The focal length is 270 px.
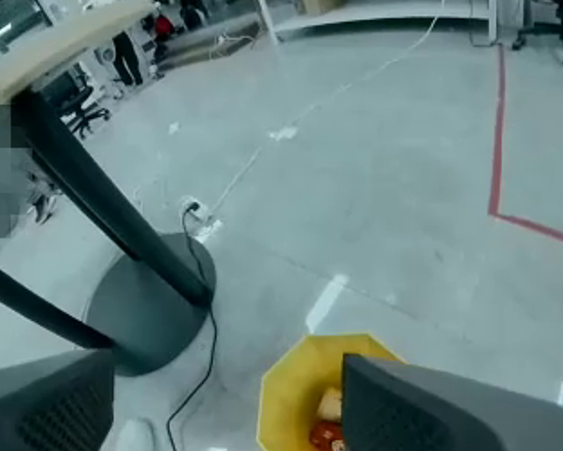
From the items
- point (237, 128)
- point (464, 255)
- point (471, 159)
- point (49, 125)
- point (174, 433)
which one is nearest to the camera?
point (49, 125)

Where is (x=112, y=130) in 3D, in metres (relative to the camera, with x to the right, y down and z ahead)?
(-1.674, -0.984, 2.370)

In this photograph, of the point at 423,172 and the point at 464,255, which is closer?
the point at 464,255

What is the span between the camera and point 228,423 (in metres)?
0.563

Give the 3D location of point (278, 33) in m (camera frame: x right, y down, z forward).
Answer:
(0.038, -2.052, 2.629)

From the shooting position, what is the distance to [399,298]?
67.8 cm

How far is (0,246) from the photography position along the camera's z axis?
1.578 meters

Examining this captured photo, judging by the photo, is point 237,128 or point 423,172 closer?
point 423,172

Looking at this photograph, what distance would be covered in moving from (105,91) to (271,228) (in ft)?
14.677

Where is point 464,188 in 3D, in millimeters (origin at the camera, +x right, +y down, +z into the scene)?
(596, -118, 836)

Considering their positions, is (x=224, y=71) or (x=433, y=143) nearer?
(x=433, y=143)

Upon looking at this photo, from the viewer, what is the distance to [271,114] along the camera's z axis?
1.478 meters

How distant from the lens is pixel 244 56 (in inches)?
100.16

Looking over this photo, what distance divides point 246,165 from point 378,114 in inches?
25.43

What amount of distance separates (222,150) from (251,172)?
30.2cm

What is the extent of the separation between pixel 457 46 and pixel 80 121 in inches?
152.08

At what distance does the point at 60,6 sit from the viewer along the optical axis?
2555mm

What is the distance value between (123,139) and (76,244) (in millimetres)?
1218

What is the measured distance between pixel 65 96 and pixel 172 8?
9.452 feet

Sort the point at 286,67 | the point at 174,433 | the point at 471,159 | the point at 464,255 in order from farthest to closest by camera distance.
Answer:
1. the point at 286,67
2. the point at 471,159
3. the point at 464,255
4. the point at 174,433

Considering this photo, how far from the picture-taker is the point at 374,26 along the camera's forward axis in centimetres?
211.7

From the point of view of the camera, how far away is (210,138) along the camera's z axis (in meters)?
1.517

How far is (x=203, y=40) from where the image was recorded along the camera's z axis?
319.3 cm
